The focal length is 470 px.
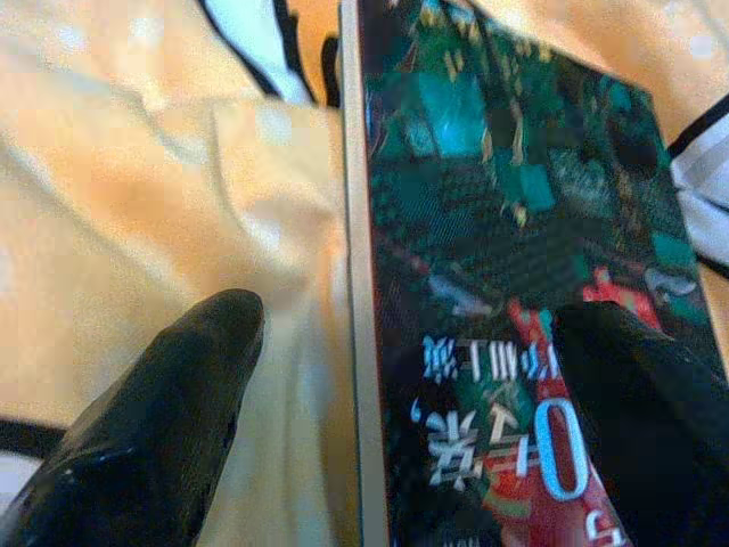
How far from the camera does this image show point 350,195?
113 millimetres

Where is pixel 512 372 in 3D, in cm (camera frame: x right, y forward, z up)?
(3.6, 11.6, -2.5)

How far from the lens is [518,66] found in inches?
6.15

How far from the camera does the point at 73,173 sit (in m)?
0.096

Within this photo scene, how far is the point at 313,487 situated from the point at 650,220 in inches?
5.87

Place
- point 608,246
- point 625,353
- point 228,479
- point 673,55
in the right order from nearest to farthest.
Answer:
1. point 625,353
2. point 228,479
3. point 608,246
4. point 673,55

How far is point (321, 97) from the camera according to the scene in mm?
151

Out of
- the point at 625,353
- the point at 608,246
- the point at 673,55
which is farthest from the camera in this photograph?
the point at 673,55

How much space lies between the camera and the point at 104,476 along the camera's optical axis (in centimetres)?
5.4

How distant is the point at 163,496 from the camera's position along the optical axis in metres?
0.058

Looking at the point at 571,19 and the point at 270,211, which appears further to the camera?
the point at 571,19

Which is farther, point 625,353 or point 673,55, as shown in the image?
point 673,55

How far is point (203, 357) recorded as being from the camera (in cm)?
7.1

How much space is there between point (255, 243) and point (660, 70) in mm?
209

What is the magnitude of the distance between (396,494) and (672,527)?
0.049 metres

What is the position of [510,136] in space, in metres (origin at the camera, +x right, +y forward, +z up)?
(0.045, 0.145, 0.043)

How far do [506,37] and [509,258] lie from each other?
8.3 cm

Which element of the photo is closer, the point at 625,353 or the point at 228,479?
the point at 625,353

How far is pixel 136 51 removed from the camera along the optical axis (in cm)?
12.9

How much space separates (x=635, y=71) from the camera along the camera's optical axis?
21.1cm

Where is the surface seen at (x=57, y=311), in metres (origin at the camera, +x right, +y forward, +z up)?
(-0.060, 0.088, -0.008)

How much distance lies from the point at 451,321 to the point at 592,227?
0.070 metres

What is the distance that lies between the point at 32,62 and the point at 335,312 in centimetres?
9.7
